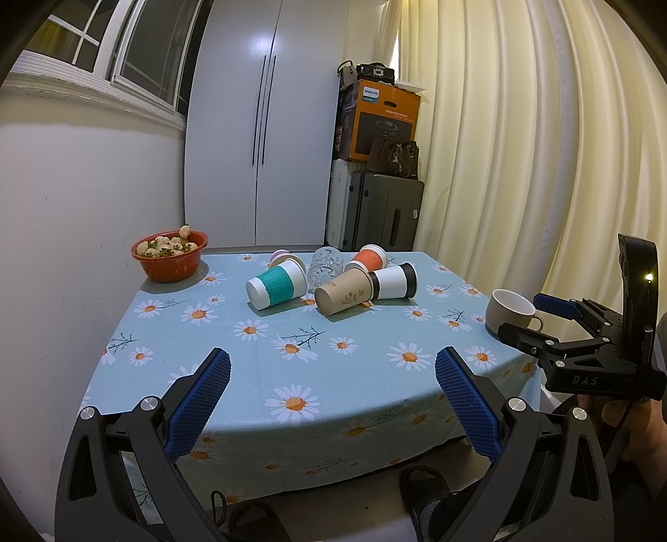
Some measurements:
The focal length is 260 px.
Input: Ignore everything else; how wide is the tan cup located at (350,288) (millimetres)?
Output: 55 millimetres
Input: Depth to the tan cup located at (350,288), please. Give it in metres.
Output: 0.438 metres
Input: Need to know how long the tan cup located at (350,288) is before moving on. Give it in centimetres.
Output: 10.3 centimetres
